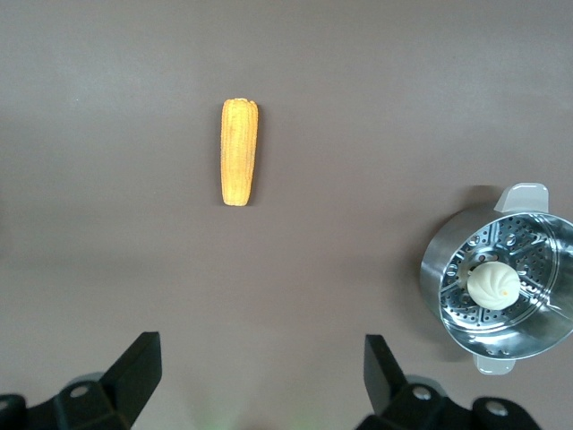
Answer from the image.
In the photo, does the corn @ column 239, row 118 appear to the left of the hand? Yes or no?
Yes.

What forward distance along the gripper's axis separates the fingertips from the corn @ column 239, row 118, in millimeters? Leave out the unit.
338

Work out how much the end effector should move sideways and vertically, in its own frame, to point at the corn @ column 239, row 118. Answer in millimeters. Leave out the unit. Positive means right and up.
(-54, 157)

